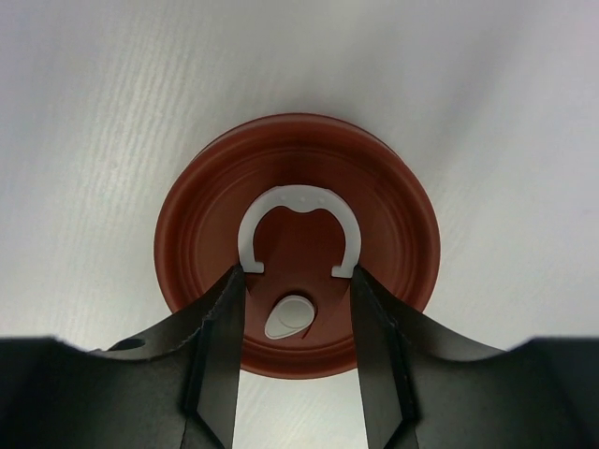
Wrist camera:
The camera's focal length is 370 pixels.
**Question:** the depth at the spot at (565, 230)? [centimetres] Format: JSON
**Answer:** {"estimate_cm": 17.3}

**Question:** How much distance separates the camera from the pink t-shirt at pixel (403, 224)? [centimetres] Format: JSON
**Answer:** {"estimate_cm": null}

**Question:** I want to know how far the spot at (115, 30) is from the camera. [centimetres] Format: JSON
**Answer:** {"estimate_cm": 12.9}

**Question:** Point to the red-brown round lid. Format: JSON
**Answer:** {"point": [298, 179]}

